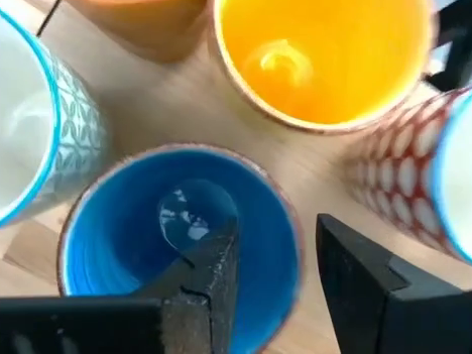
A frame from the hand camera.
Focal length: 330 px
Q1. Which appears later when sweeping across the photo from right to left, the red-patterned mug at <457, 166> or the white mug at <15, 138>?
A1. The white mug.

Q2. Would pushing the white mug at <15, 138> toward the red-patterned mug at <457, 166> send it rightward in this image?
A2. Yes.

